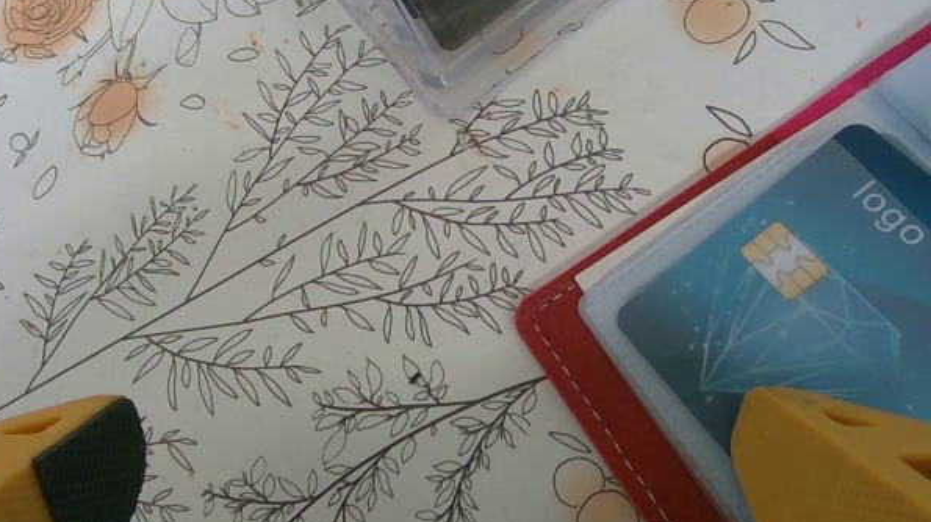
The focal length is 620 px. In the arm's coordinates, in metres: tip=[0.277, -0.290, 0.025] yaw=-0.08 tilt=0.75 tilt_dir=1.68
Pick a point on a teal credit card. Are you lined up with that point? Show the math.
Teal credit card: at (806, 305)
Spot straight below the gripper: (455, 415)
Error right in the picture ≈ 0.058 m
Error up in the picture ≈ 0.017 m
Picture right, in the arm's axes = (cos(yaw), sin(yaw)) = (cos(-0.08), sin(-0.08)) = (0.997, -0.080)
Picture up, in the arm's axes = (-sin(yaw), cos(yaw)) = (0.080, 0.997)
Move = error right × picture right + error up × picture up = 0.058 × (0.997, -0.080) + 0.017 × (0.080, 0.997) = (0.059, 0.012) m
New position = tip + move = (0.277, -0.290) + (0.059, 0.012) = (0.336, -0.278) m
Distance to move = √(0.059² + 0.012²) = 0.060 m
Lined up (within 0.02 m)? 0.060 ≥ 0.02, so no
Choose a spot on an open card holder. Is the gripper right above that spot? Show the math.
Open card holder: at (603, 405)
Spot straight below the gripper: (455, 415)
Error right in the picture ≈ 0.026 m
Error up in the picture ≈ 0.001 m
Picture right, in the arm's axes = (cos(yaw), sin(yaw)) = (cos(-0.08), sin(-0.08)) = (0.997, -0.080)
Picture up, in the arm's axes = (-sin(yaw), cos(yaw)) = (0.080, 0.997)
Move = error right × picture right + error up × picture up = 0.026 × (0.997, -0.080) + 0.001 × (0.080, 0.997) = (0.026, -0.001) m
New position = tip + move = (0.277, -0.290) + (0.026, -0.001) = (0.303, -0.291) m
Distance to move = √(0.026² + (-0.001)²) = 0.026 m
Lined up (within 0.02 m)? 0.026 ≥ 0.02, so no
